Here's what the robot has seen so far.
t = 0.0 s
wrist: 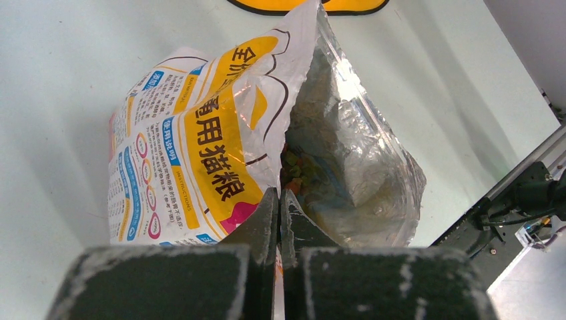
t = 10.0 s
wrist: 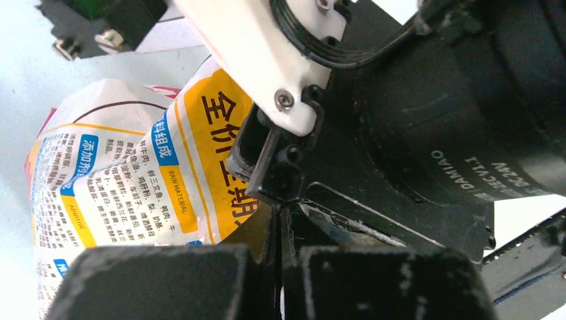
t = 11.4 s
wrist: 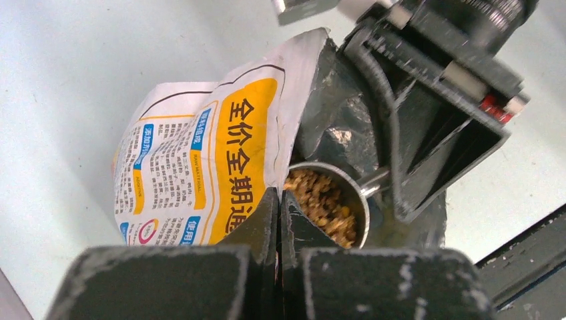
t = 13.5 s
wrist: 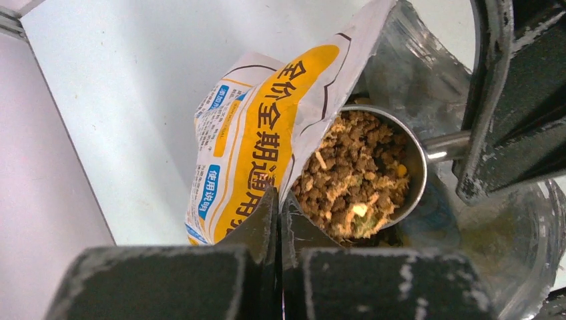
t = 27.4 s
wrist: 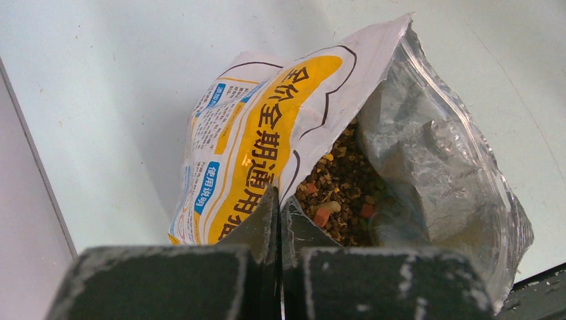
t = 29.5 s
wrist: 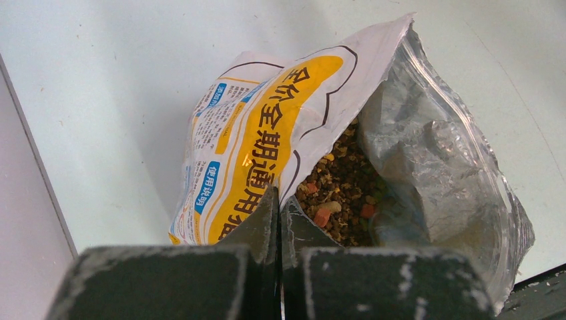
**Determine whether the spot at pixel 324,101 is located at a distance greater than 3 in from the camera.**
Yes

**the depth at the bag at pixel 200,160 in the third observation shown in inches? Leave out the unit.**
7.7

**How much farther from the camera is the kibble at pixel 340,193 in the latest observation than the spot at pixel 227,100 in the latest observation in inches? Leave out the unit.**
2.3

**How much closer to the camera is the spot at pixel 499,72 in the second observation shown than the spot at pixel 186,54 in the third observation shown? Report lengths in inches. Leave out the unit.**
13.6

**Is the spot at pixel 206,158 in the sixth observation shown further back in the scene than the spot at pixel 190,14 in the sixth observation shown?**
No

